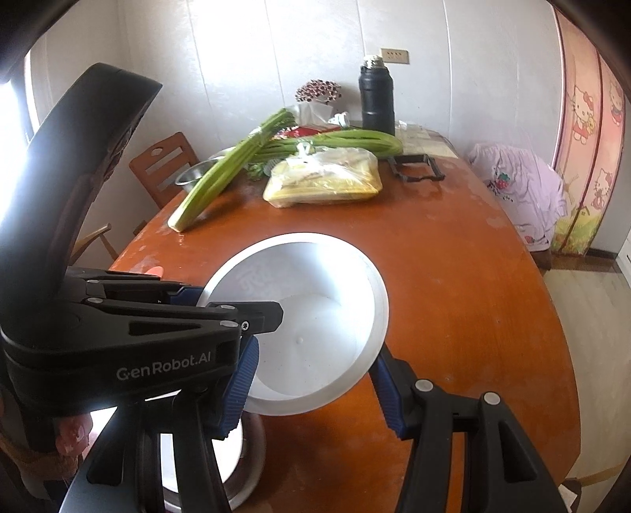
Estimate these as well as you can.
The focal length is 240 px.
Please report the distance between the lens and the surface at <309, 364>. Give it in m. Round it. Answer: 0.14 meters
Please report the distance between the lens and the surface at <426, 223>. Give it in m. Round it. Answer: 0.36 meters
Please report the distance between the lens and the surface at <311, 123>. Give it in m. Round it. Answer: 0.59 meters
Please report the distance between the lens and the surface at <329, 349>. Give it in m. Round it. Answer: 0.14 meters
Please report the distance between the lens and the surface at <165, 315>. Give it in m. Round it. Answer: 0.08 meters
